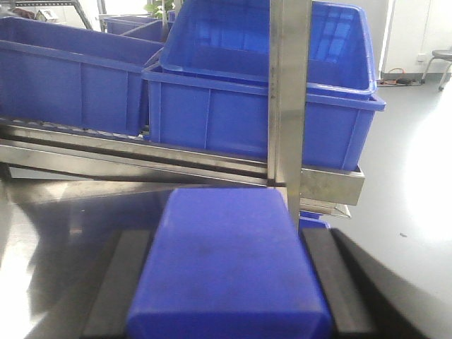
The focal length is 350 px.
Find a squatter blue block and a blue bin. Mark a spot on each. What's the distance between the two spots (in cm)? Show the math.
Squatter blue block: pixel (228, 273), depth ≈ 8.5 cm
Blue bin: pixel (66, 75), depth ≈ 73.7 cm
Offset across the image ≈ 38.8 cm
Depth offset = 73.7 - 8.5 = 65.2 cm
Distance = sqrt(offset across the image^2 + depth offset^2) = sqrt(38.8^2 + 65.2^2) = 75.9 cm
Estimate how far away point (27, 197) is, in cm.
64.2
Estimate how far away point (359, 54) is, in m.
0.792
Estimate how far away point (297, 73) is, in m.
0.577
